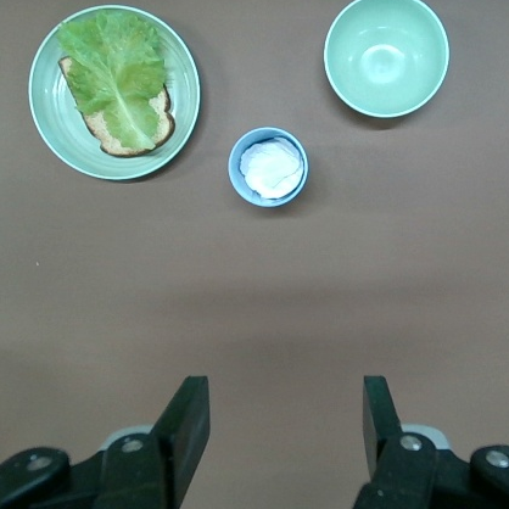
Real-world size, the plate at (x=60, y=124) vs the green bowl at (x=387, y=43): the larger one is the plate.
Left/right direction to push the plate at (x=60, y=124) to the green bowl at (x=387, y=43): right.
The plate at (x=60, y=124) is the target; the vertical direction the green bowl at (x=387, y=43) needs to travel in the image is down.
